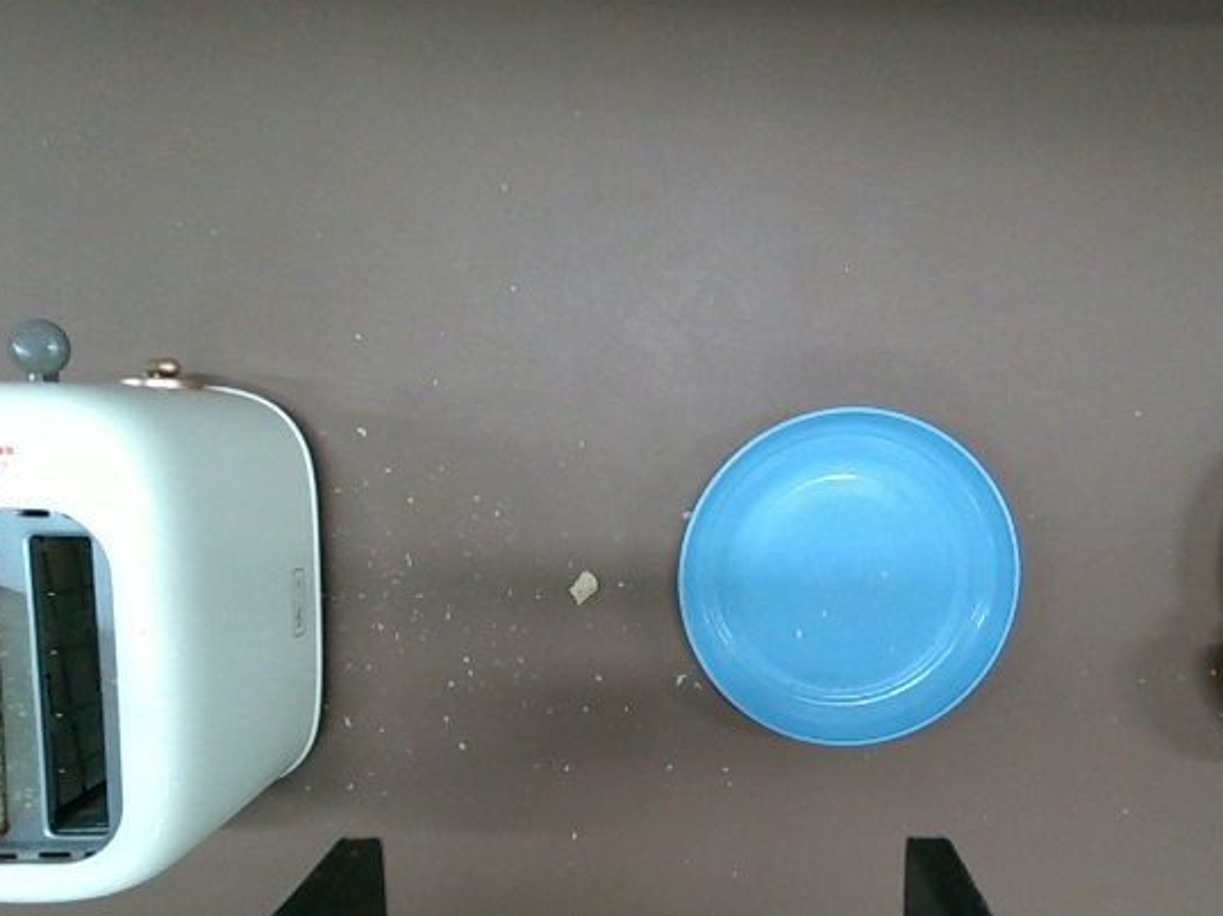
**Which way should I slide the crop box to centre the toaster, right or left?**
left

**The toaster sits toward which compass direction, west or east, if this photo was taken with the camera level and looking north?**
west

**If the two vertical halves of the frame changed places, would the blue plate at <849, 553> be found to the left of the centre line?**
yes

